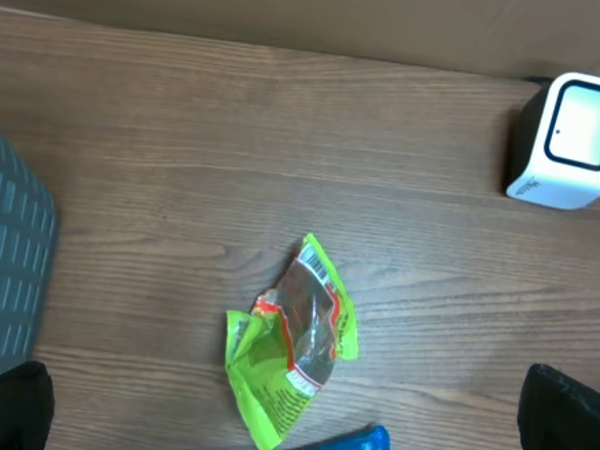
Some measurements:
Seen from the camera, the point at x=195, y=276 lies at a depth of 470 millimeters.
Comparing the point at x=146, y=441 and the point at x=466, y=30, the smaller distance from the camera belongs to the point at x=146, y=441.
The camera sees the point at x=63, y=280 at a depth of 456 millimeters.
